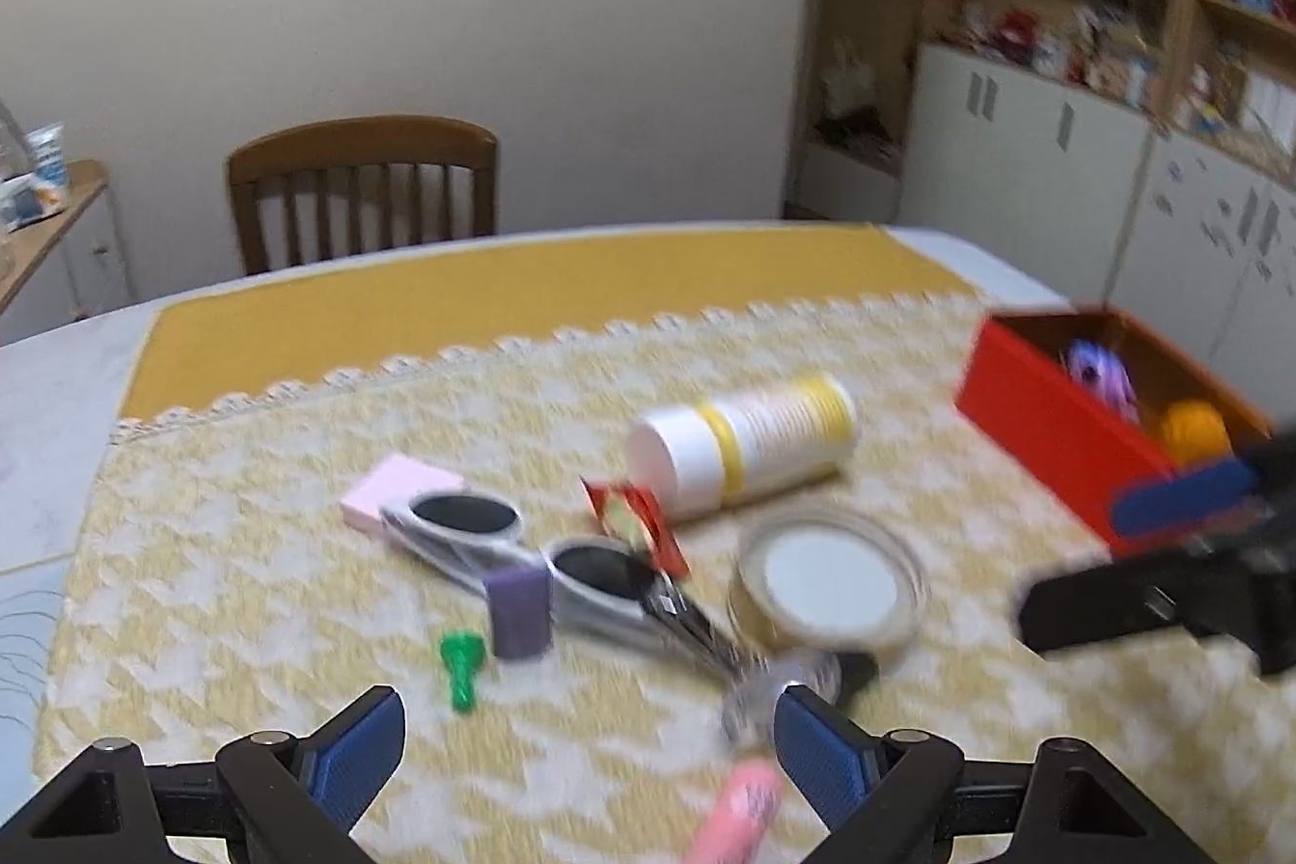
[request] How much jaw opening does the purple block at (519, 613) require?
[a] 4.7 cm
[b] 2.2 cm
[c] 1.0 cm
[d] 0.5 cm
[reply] [b]
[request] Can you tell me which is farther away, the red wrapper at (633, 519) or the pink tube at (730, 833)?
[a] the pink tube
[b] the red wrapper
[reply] [b]
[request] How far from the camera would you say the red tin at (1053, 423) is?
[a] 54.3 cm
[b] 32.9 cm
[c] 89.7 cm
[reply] [b]
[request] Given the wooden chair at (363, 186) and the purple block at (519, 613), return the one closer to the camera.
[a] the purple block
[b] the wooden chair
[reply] [a]
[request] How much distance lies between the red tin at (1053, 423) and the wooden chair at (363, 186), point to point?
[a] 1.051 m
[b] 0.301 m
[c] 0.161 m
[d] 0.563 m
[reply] [a]
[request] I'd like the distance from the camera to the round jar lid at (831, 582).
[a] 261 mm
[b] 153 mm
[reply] [a]
